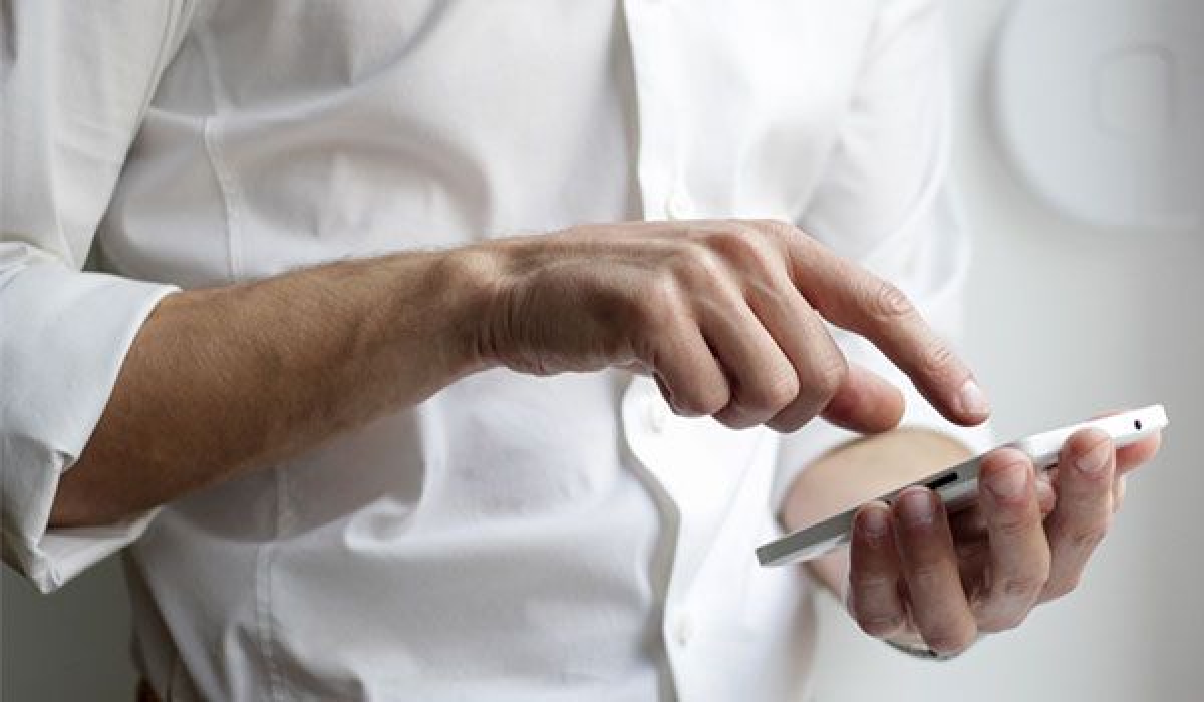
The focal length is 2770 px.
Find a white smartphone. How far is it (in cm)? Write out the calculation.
Pixel: (958, 482)
Endpoints: (757, 558), (1162, 410)
Apparent size = √((1162 − 757)² + (558 − 410)²) = 431 px
True size ≈ 13.3 cm
Depth = focal length × true size / apparent size = 2770 × 13.3 / 431 = 85.5 cm
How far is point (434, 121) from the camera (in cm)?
91.3
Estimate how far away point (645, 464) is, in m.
0.95
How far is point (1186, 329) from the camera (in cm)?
121.5
